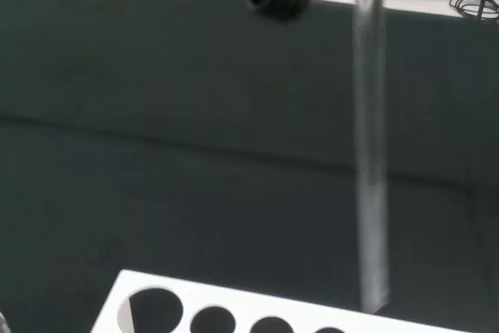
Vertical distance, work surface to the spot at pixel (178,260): 0.0 centimetres
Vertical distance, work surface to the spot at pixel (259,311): 8.9 centimetres
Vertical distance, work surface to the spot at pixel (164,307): 8.0 centimetres
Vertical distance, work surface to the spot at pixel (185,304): 8.9 centimetres
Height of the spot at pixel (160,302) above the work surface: 8.1 centimetres
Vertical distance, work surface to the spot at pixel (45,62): 0.0 centimetres
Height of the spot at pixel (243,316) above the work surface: 8.9 centimetres
